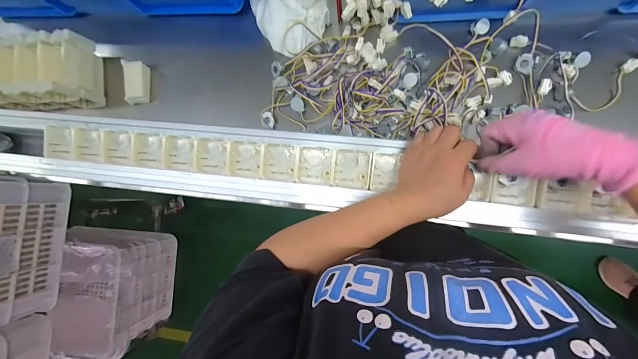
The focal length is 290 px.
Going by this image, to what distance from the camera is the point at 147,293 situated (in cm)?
112.0

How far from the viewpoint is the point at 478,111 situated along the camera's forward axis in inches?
19.60

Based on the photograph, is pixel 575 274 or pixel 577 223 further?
pixel 575 274

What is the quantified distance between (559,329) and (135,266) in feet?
3.903

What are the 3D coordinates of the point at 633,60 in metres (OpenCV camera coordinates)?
(0.525, -0.199, 0.480)

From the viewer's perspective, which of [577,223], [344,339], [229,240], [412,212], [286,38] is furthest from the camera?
[229,240]

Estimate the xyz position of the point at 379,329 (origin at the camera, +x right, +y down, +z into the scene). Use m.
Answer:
(0.043, 0.106, 0.204)

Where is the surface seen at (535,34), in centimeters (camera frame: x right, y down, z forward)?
(36.4, -24.3, 48.3)

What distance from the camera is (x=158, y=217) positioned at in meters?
1.337

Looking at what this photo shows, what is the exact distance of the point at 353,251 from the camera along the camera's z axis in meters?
0.317

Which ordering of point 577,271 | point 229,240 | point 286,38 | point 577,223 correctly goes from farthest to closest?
point 229,240 > point 577,271 > point 286,38 > point 577,223

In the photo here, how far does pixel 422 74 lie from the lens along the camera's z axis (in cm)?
51.4

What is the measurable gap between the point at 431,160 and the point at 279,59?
1.257ft

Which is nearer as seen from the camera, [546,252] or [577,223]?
[577,223]

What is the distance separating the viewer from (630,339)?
20.3 centimetres

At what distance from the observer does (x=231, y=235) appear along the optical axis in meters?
1.599

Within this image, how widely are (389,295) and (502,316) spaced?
8.4cm

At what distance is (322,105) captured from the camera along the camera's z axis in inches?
21.13

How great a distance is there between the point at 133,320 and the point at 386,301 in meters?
1.182

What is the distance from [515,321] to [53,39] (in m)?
0.811

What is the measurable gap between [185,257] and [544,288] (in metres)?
1.412

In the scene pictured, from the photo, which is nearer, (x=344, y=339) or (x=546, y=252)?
(x=344, y=339)

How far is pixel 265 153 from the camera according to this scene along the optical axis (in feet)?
1.332
